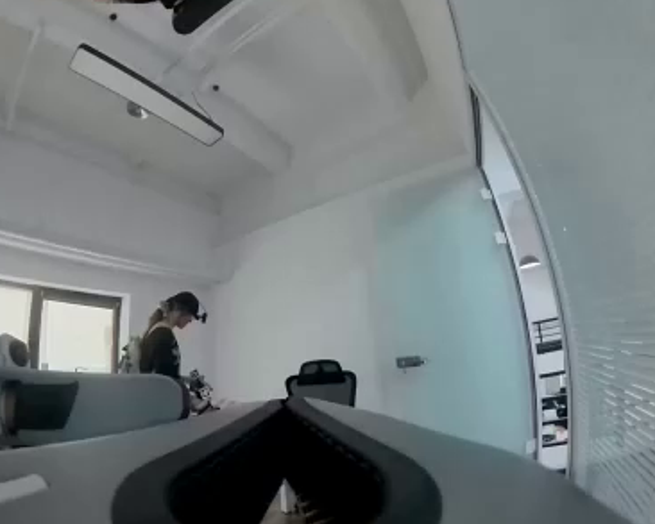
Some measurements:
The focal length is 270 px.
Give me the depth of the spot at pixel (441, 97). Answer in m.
2.325 metres
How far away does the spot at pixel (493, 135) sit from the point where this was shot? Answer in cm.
160.1 centimetres
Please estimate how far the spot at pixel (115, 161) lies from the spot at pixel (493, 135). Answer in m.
3.590 metres
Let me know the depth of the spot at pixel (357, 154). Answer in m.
2.643 metres
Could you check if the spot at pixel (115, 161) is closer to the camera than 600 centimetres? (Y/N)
Y
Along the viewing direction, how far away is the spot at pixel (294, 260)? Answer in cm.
270.4 centimetres
